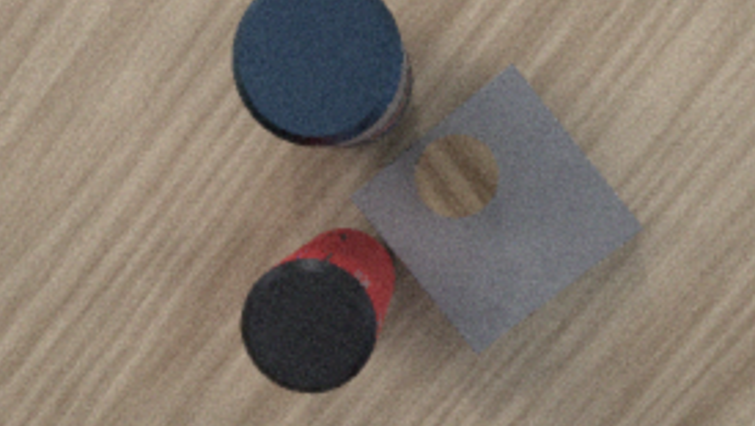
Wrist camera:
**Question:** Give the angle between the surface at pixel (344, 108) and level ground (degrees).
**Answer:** 1

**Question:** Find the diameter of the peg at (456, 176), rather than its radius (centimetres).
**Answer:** 3.9

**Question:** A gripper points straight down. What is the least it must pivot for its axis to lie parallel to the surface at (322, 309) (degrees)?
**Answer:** 90

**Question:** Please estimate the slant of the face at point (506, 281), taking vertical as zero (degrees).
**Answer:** 90

